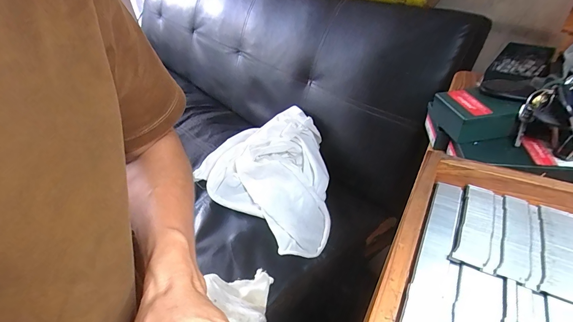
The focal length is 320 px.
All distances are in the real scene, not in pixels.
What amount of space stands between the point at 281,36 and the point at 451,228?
913 mm

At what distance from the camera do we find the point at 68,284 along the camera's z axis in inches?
9.51

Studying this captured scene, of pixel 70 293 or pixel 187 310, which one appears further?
pixel 70 293

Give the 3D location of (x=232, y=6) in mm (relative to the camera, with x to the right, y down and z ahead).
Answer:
(-209, -600, 1261)

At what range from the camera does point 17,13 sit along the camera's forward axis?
19.3cm

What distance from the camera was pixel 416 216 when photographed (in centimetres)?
22.0

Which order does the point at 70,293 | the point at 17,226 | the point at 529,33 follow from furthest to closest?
the point at 529,33 > the point at 70,293 > the point at 17,226

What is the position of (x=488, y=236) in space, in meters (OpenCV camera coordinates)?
(0.141, 0.053, 0.223)

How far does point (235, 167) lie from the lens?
878mm

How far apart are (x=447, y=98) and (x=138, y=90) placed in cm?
32.4

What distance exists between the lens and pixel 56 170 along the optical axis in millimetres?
222

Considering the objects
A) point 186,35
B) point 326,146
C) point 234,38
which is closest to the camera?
point 326,146

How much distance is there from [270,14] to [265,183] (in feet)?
1.925

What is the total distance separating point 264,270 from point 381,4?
2.280 ft

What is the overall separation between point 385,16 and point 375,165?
380 millimetres

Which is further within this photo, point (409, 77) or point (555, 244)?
point (409, 77)

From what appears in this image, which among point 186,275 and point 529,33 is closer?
point 186,275

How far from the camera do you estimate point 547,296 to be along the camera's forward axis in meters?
0.191

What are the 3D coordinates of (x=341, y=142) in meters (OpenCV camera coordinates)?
(0.159, -0.054, 0.929)

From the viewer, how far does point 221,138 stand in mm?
1086

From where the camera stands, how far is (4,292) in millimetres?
205

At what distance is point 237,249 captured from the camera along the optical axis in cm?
72.5

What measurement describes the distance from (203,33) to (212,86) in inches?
9.87
